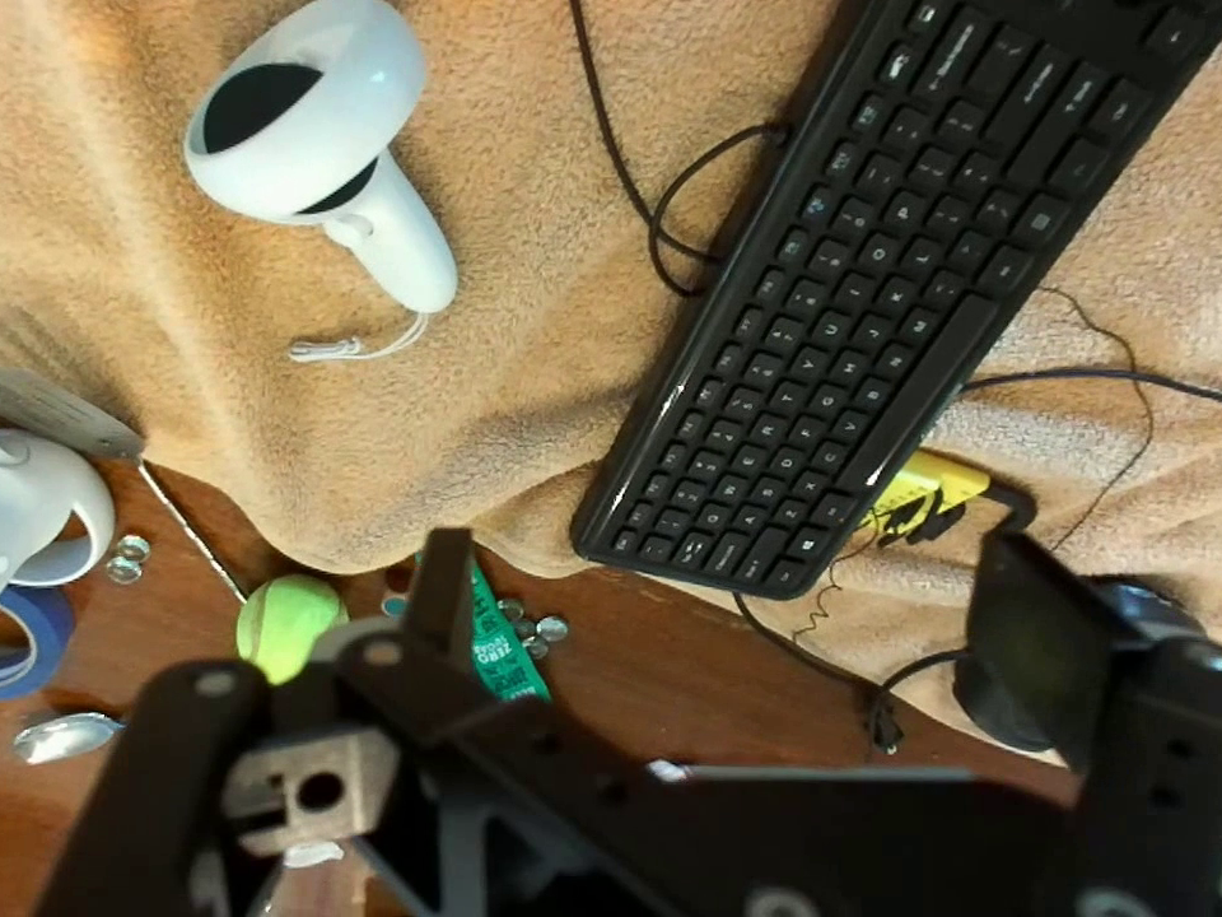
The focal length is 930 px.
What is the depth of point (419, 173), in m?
0.399
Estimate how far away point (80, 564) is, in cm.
52.3
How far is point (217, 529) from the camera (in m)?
0.535
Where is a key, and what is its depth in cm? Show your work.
Location: (969, 322)
Endpoints: (855, 488), (985, 300)
Span in the image = sqrt((985 - 855)**2 + (488 - 300)**2) = 229 px
Actual span ~ 10.8 cm
Depth = focal length * actual span / span in the image = 930 * 10.8 / 229 = 43.9 cm
